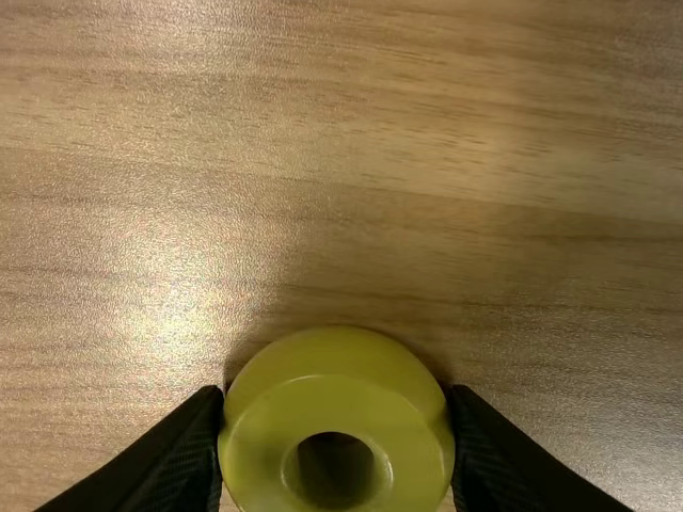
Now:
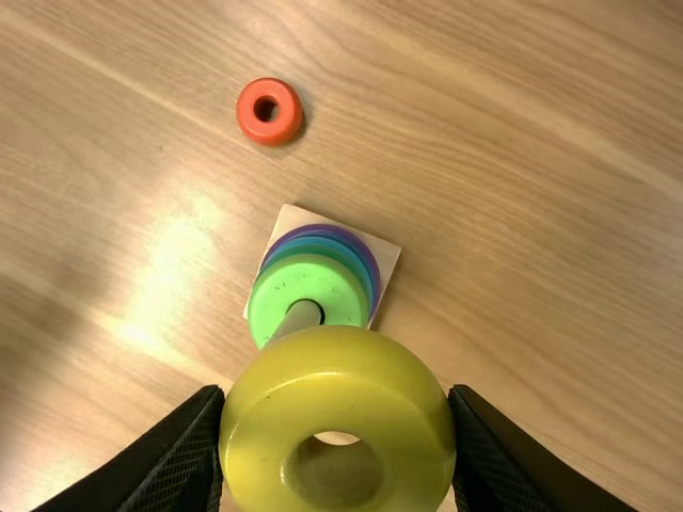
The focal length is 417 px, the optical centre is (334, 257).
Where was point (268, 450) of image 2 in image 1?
moved
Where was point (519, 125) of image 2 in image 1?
[262, 208]
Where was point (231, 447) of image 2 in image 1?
moved
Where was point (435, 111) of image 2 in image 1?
[22, 261]
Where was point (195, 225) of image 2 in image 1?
out of view
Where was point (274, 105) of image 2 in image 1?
out of view
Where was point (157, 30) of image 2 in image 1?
out of view
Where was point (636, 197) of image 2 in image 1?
out of view
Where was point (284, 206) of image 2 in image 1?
out of view
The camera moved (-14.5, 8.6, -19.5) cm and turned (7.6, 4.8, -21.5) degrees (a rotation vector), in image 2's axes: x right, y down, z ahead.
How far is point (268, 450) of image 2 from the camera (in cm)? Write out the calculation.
Same point in image 1: it moved, so can't triangulate
Depth ≈ 7.8 cm
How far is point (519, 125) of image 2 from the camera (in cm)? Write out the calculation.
Same point in image 1: (262, 208)
Lens distortion: small
Without the rotation = (262, 208) rotated by (-7.6, -4.8, 21.5) degrees = (240, 232)
Disparity in x = 240 - 519 = -279 px
Pixels from centre = 240 - 334 = -94 px
Depth = (focal length * move right - pixels from centre * move ahead) / disparity = (417 * (-14.5) - (-94) * (-19.5)) / (-279) = (-6046.5 - 1833) / (-279) = -7879.5 / (-279) = 28.2 cm
